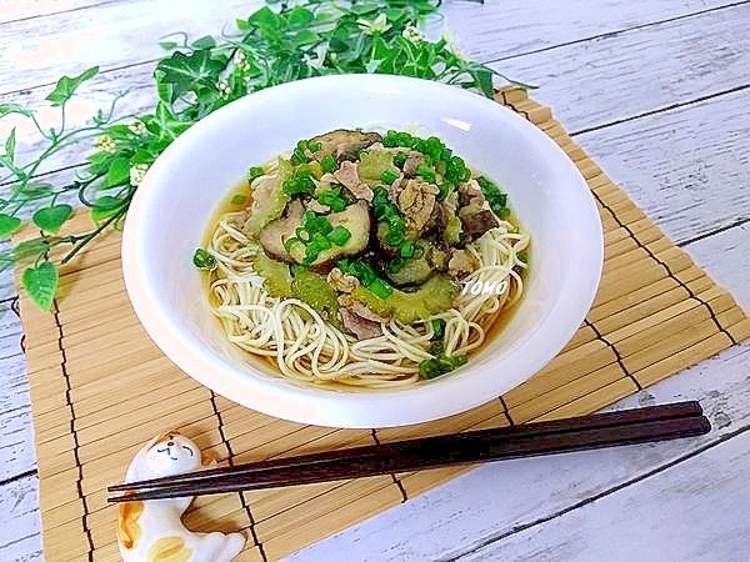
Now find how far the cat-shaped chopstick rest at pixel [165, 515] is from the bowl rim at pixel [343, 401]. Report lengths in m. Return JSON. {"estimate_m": 0.082}
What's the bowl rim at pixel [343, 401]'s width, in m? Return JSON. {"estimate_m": 0.175}
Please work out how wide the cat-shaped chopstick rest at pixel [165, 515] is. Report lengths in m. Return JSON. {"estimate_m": 0.047}
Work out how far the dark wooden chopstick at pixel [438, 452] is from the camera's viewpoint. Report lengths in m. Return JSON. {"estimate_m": 0.484}
